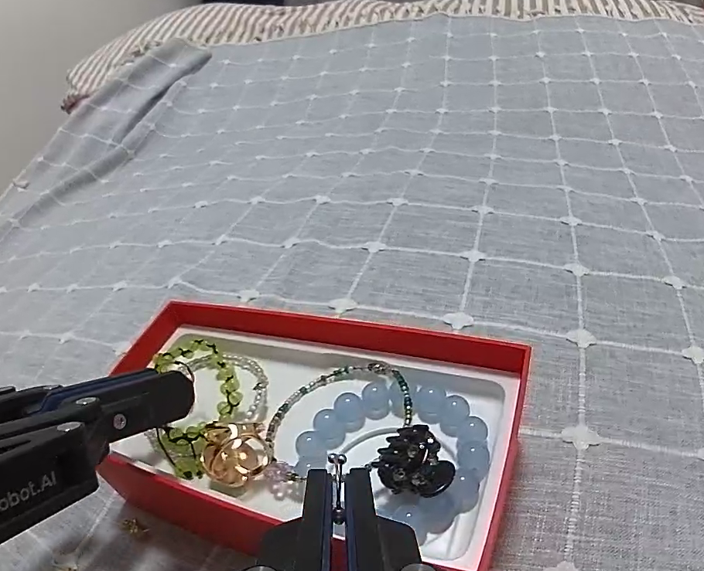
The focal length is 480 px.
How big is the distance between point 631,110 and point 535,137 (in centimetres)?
15.6

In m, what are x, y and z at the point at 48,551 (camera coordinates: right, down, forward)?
(-0.159, 0.131, 0.182)

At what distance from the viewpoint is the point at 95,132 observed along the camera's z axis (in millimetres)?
786

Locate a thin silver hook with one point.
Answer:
(335, 461)

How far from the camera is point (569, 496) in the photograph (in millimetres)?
174

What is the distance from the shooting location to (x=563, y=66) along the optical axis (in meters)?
0.595

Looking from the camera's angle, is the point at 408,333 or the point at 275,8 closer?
the point at 408,333

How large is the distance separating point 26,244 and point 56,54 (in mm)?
1272

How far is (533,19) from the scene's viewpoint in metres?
0.681

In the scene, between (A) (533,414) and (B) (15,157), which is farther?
(B) (15,157)

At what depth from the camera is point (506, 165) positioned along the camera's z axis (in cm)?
45.9

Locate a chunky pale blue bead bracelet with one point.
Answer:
(435, 407)

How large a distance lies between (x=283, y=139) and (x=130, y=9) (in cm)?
164.3

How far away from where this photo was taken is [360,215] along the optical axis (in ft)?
1.333

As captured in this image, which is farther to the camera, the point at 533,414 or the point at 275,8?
the point at 275,8

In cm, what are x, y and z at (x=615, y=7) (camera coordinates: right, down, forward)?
(46.2, -52.0, 65.2)

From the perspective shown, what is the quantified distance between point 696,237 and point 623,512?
27.3cm

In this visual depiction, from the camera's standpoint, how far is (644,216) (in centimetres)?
35.5

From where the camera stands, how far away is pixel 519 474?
18.9 centimetres

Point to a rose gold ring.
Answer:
(234, 457)
